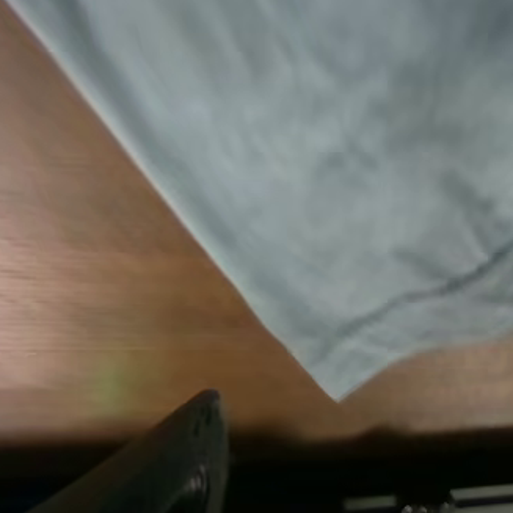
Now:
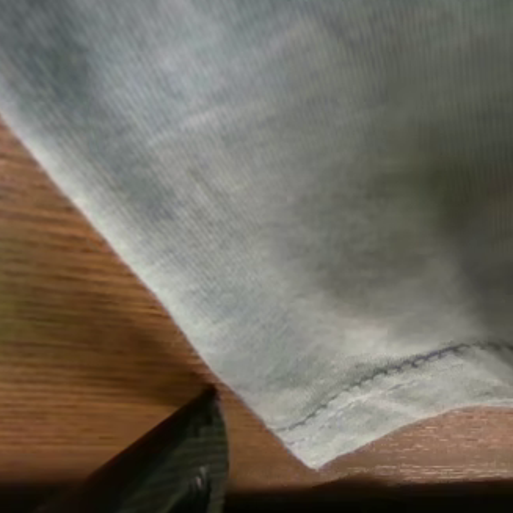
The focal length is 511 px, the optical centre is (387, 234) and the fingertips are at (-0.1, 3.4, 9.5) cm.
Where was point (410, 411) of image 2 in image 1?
[384, 352]
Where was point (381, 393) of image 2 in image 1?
[362, 339]
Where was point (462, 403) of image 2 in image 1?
[412, 345]
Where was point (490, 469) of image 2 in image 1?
[479, 415]
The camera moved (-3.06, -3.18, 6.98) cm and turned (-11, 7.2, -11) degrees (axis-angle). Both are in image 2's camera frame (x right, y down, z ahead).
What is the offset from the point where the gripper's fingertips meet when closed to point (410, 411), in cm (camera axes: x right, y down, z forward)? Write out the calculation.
In image 1: (384, 352)
Lens distortion: small
Without the rotation = (384, 352) rotated by (11, -7.2, 11) degrees = (308, 244)
Disparity in y = 244 - 411 = -167 px
Pixels from centre = 244 - 234 = 10 px
Depth = (focal length × move down - pixels from centre × move ahead) / disparity = (511 × (-3.18) - 10 × 6.98) / (-167) = (-1624.98 - 69.8) / (-167) = -1694.78 / (-167) = 10.1 cm
Right of the camera = (x - centre x) × depth / focal length = (410 - 387) × 10.1 / 511 = 0.5 cm
Down from the camera = (y - centre y) × depth / focal length = (411 - 234) × 10.1 / 511 = 3.5 cm
From the fingertips = (right, down, depth) - fingertips = (0.5, 3.5, 10.1) - (-0.1, 3.4, 9.5) = (0.6, 0.1, 0.6) cm
Would the fingertips close on that exact spot? yes
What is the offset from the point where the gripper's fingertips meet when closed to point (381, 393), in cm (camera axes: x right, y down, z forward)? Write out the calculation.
In image 1: (362, 339)
Lens distortion: small
Without the rotation = (362, 339) rotated by (11, -7.2, 11) degrees = (288, 228)
Disparity in y = 228 - 393 = -165 px
Pixels from centre = 228 - 234 = -6 px
Depth = (focal length × move down - pixels from centre × move ahead) / disparity = (511 × (-3.18) - (-6) × 6.98) / (-165) = (-1624.98 - (-41.88)) / (-165) = -1583.1 / (-165) = 9.6 cm
Right of the camera = (x - centre x) × depth / focal length = (381 - 387) × 9.6 / 511 = -0.1 cm
Down from the camera = (y - centre y) × depth / focal length = (393 - 234) × 9.6 / 511 = 3.0 cm
From the fingertips = (right, down, depth) - fingertips = (-0.1, 3.0, 9.6) - (-0.1, 3.4, 9.5) = (0.0, -0.4, 0.1) cm
Would the fingertips close on that exact spot? yes
